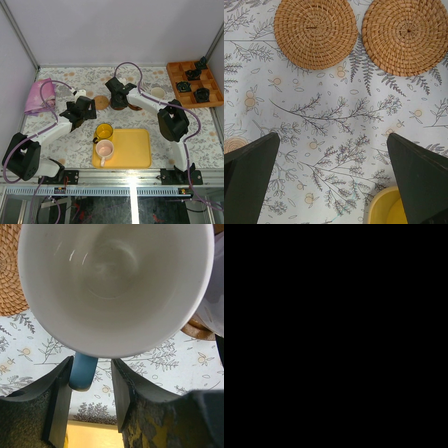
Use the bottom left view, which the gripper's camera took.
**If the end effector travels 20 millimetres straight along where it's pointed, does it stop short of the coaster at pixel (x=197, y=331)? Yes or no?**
Yes

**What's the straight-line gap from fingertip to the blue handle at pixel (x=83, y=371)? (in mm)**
41 millimetres

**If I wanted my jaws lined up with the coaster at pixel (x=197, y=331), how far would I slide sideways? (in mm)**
Right 105 millimetres

